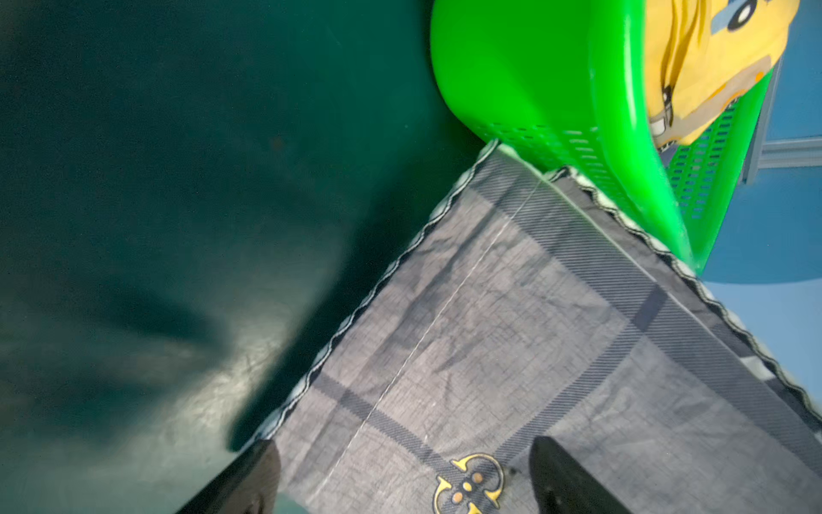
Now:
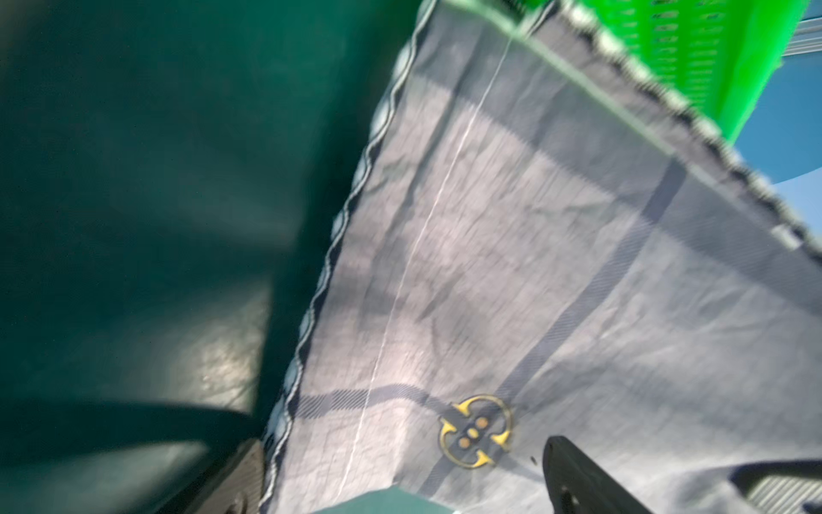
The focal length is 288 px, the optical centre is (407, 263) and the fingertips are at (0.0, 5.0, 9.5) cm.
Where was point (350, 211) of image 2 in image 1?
[401, 261]
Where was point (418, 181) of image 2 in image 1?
[458, 257]
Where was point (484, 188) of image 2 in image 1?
[509, 274]
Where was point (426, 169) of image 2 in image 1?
[465, 250]
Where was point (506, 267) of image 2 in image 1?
[519, 342]
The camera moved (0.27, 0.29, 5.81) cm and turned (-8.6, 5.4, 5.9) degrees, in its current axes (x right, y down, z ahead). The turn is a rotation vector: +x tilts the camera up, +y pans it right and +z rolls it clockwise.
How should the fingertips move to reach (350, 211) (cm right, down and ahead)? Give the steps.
In image 1: (401, 261)
Lens distortion: small, but non-square pixels can throw off triangulation
Estimated depth ≈ 9.0 cm
Right of the camera = (x - centre x) × depth / focal length = (350 - 407) × 9.0 / 288 = -1.8 cm
Down from the camera = (y - centre y) × depth / focal length = (211 - 263) × 9.0 / 288 = -1.6 cm
Offset = (right, down, depth) - fingertips = (-1.8, -1.6, 9.0) - (0.0, 5.0, 9.5) = (-1.8, -6.6, -0.5) cm
Between the fingers? no
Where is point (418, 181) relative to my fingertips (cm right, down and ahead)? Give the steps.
In image 1: (458, 257)
Lens distortion: small, but non-square pixels can throw off triangulation
Estimated depth ≈ 9.3 cm
Right of the camera ≈ 0.4 cm
Down from the camera ≈ -2.5 cm
Offset = (right, down, depth) - fingertips = (0.4, -2.5, 9.3) - (0.0, 5.0, 9.5) = (0.4, -7.5, -0.2) cm
Between the fingers? no
